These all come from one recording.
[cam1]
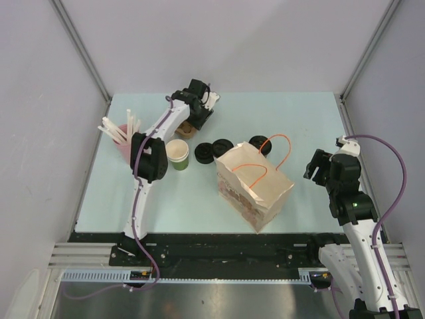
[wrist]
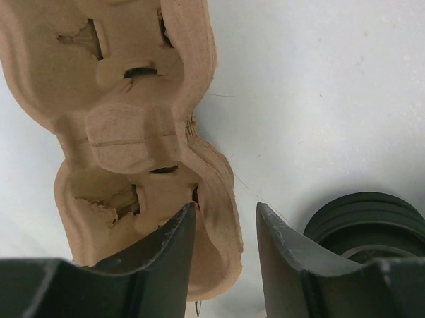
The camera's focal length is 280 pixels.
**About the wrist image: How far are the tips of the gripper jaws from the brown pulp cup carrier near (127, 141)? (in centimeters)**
Approx. 6.0 cm.

